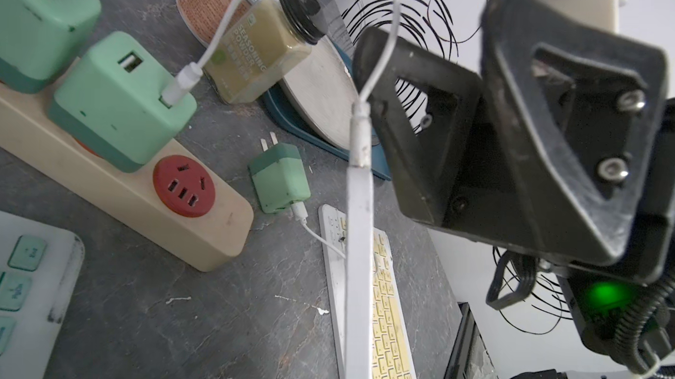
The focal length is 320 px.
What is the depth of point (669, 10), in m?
0.523
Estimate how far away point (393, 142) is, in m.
0.115
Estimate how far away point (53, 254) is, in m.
0.148
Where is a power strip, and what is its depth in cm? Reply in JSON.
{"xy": [4, 114], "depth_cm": 13.7}
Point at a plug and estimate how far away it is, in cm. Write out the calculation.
Position in the image: (107, 108)
Opposite edges: (83, 145), (159, 63)
Apparent size = sqrt((159 - 83)**2 + (145 - 63)**2) = 112 px
Physical size ~ 5.0 cm
Distance from the camera = focal length * physical size / apparent size = 320 * 5.0 / 112 = 14.3 cm
